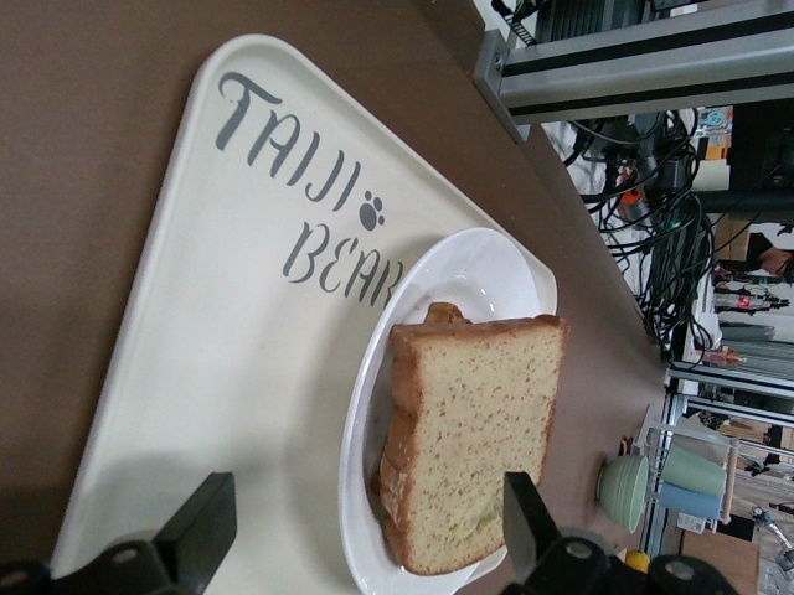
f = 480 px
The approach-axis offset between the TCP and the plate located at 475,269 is 14 centimeters.
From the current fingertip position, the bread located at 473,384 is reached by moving 5 centimeters right, 1 centimeter up and 8 centimeters forward.
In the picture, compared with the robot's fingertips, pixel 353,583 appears lower.
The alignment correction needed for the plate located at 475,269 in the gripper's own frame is 6 centimeters right and 7 centimeters up.
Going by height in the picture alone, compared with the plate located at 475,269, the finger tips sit lower.
